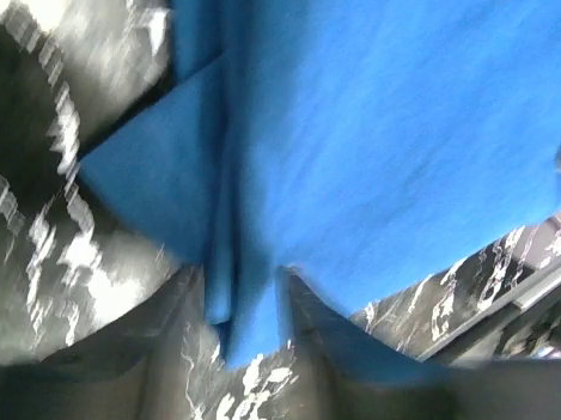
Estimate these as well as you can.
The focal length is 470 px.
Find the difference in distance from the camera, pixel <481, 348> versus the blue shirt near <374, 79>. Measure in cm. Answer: 27.4
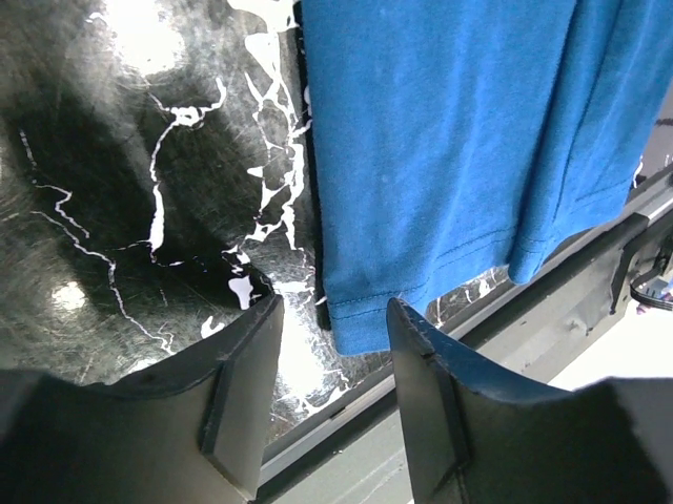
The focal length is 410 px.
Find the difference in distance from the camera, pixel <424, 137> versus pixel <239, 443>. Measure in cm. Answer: 5.4
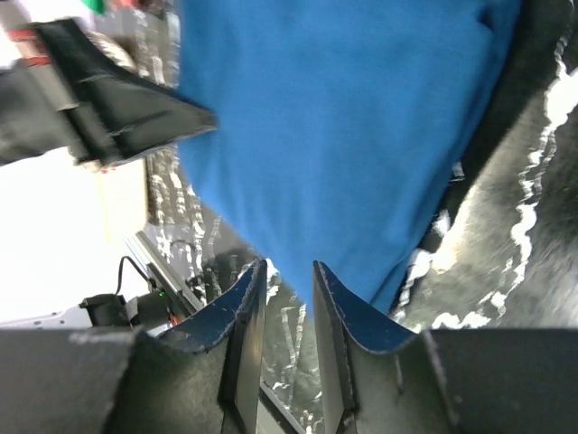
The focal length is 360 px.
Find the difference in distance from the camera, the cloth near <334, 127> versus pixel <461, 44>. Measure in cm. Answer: 5.8
